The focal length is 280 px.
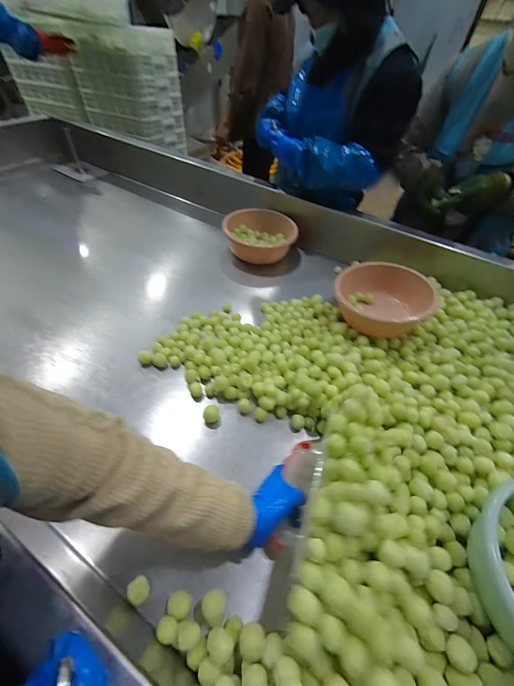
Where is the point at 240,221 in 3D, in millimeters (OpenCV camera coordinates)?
(-58, -424, 972)

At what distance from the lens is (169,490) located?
33.3 cm

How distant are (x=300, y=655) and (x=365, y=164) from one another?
3.320 feet

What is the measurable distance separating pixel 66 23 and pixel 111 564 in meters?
2.344

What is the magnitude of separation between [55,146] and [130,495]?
1578 millimetres

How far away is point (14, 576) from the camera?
0.279m

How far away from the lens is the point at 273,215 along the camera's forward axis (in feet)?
3.169

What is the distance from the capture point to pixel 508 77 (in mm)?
729

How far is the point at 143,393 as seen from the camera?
59.8 centimetres

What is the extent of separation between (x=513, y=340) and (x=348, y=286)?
419 millimetres

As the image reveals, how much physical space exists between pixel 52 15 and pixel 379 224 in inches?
78.91

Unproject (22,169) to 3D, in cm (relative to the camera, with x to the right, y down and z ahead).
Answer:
(-107.2, -79.4, 127.5)

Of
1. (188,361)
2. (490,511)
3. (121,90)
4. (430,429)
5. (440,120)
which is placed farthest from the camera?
(121,90)

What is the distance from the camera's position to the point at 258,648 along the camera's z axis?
318 millimetres

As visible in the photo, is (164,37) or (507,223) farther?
(164,37)

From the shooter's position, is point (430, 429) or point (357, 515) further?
point (430, 429)

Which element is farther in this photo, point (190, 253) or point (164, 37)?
point (164, 37)

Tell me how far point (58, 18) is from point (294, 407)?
7.359 ft

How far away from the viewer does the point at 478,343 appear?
0.639 metres

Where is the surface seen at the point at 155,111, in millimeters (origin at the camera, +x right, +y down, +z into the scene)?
(-699, -1594, 1916)

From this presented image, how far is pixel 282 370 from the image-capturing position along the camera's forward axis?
62.7 centimetres

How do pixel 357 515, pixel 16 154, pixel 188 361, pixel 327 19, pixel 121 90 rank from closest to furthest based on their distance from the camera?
pixel 357 515
pixel 188 361
pixel 327 19
pixel 16 154
pixel 121 90

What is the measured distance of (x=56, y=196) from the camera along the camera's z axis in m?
1.097
